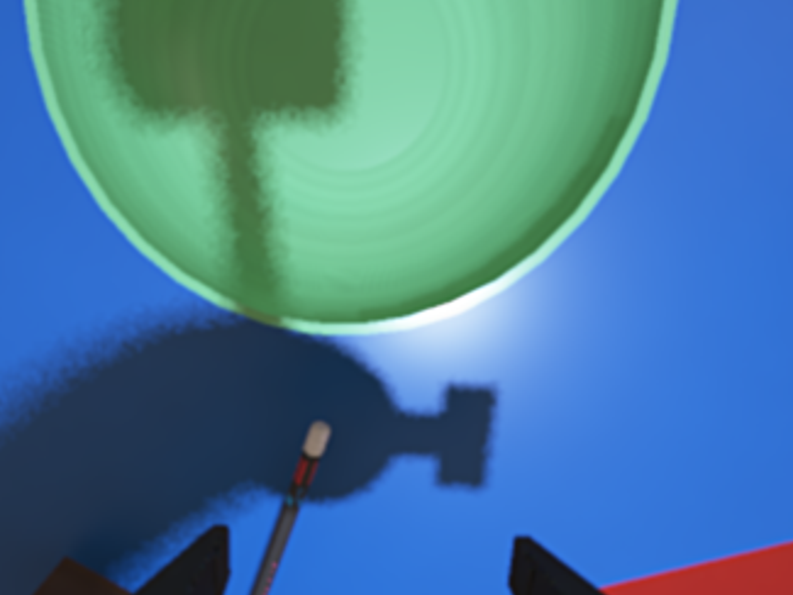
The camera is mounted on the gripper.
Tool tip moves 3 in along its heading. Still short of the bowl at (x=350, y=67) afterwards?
No.
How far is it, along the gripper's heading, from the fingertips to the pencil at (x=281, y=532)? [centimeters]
That'd be 5.4 cm.
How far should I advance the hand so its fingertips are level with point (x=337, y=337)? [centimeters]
Roughly 6.0 cm.
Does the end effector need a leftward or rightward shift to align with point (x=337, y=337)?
Should be left.
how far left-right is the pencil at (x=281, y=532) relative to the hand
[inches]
Just about 1.4 in left.
